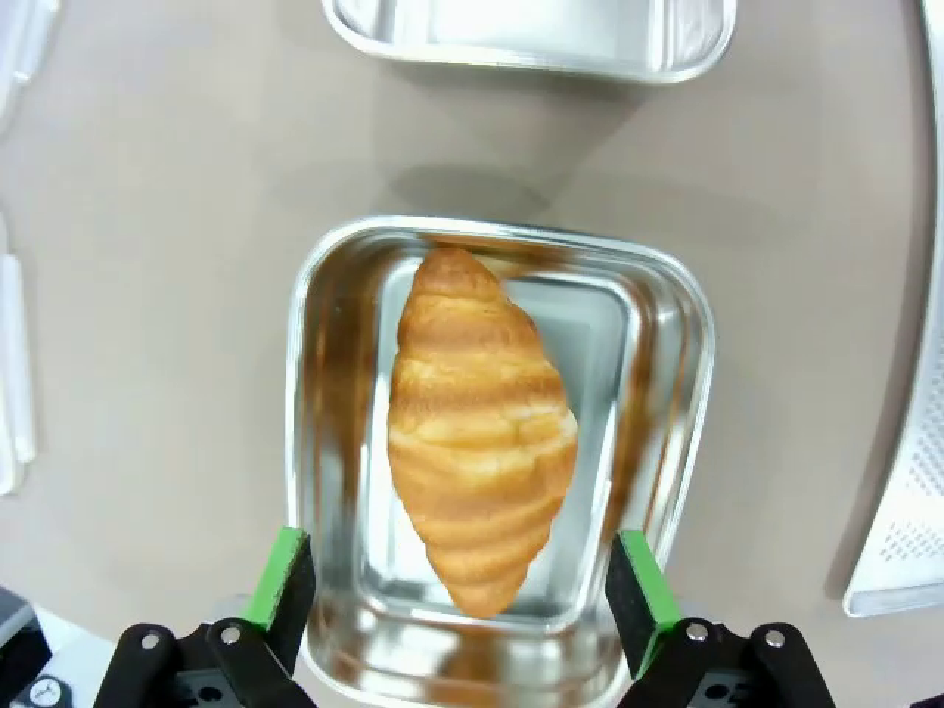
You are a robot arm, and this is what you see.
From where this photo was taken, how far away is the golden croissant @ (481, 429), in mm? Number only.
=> 173
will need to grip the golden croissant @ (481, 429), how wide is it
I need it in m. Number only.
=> 0.068
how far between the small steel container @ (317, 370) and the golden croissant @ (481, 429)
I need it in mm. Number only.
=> 58
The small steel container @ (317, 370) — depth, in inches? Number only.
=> 6.8
